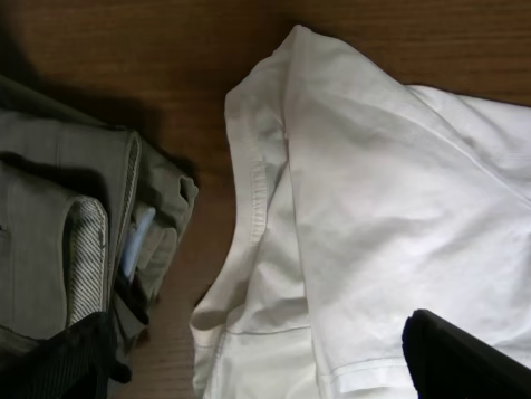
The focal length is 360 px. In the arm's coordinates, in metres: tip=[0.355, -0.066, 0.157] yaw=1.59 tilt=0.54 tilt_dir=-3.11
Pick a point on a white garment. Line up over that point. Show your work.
White garment: pixel (425, 195)
Spot straight below the gripper: (259, 269)
Error right in the image ≈ 0.114 m
Error up in the image ≈ 0.053 m
Image right, in the arm's axes = (cos(yaw), sin(yaw)) = (cos(1.59), sin(1.59)) = (-0.019, 1.000)
Image up, in the arm's axes = (-sin(yaw), cos(yaw)) = (-1.000, -0.019)
Move = error right × image right + error up × image up = 0.114 × (-0.019, 1.000) + 0.053 × (-1.000, -0.019) = (-0.055, 0.113) m
Goal = tip + move = (0.355, -0.066) + (-0.055, 0.113) = (0.300, 0.047) m
Distance to move = √((-0.055)² + 0.113²) = 0.126 m
Lined up to begin with (within 0.02 m)? 0.126 ≥ 0.02, so no
